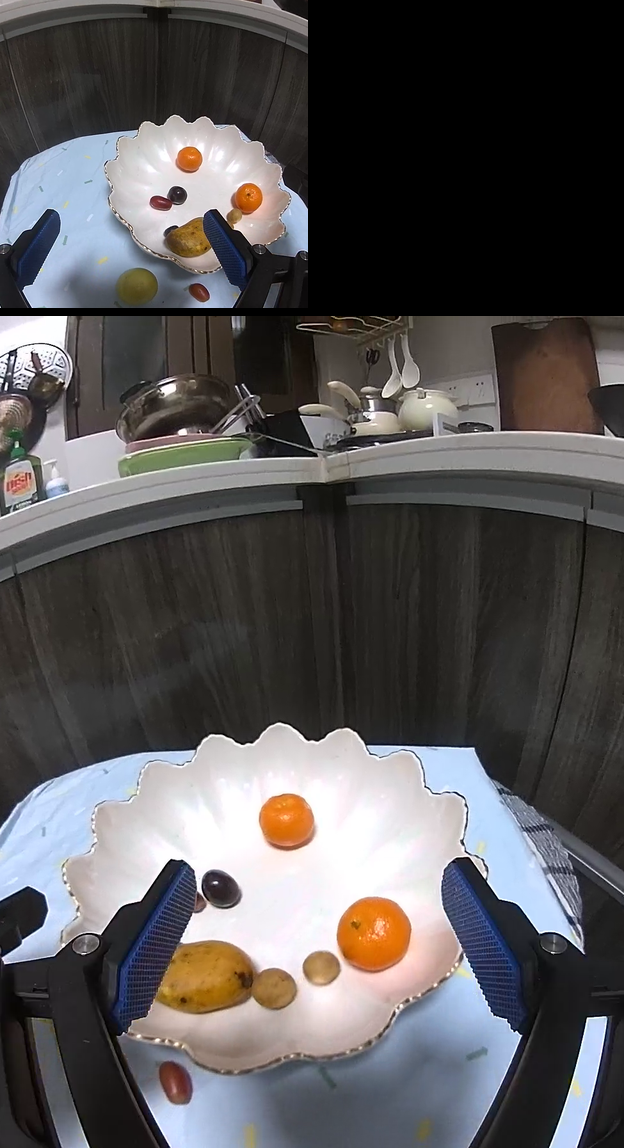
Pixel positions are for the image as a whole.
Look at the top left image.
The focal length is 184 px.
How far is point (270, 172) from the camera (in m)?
0.245
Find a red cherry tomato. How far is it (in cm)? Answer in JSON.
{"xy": [199, 291], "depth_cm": 16.8}
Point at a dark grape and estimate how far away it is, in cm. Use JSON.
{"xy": [177, 195], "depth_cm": 26.0}
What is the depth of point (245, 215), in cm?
24.2
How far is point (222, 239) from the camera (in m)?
0.080
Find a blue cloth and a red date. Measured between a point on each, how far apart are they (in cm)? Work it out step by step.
Blue cloth: pixel (62, 183), depth ≈ 31.2 cm
Red date: pixel (160, 203), depth ≈ 25.9 cm
Difference across the image ≈ 16.7 cm
Depth difference = 31.2 − 25.9 = 5.3 cm
Total distance = √(difference across the image² + depth difference²) = √(16.7² + 5.3²) = 17.5 cm
